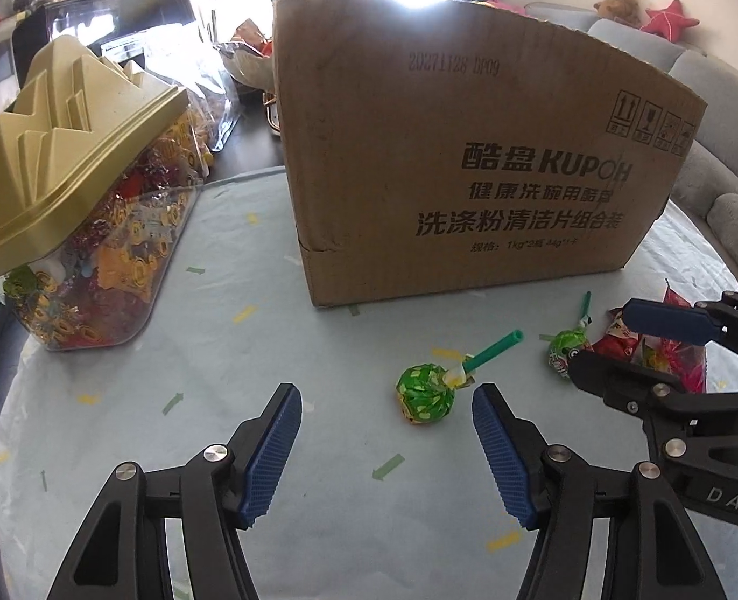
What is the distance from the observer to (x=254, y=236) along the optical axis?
22.3cm

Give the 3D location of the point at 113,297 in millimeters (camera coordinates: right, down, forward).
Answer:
(-148, -2, 149)

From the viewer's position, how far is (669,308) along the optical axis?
112mm

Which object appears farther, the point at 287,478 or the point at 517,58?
the point at 287,478

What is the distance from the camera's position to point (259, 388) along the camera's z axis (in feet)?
0.493

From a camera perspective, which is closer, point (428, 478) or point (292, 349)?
point (428, 478)

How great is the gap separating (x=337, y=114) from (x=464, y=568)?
0.175 m

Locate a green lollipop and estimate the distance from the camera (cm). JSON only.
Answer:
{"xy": [424, 393], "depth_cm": 13.0}

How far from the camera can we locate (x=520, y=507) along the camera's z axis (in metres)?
0.063

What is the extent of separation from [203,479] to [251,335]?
4.41 inches

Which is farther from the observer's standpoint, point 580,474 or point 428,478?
point 428,478

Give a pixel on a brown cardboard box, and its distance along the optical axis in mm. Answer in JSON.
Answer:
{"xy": [471, 153], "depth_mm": 115}

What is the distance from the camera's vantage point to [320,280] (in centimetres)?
16.0

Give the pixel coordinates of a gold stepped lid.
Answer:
(72, 217)

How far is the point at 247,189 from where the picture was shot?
0.266 m

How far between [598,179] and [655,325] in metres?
0.081

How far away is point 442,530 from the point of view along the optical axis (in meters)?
0.107

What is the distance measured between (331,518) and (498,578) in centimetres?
7.4

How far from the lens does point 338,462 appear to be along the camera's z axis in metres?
0.128

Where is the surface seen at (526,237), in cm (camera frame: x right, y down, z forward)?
(8.2, -3.3, 15.7)
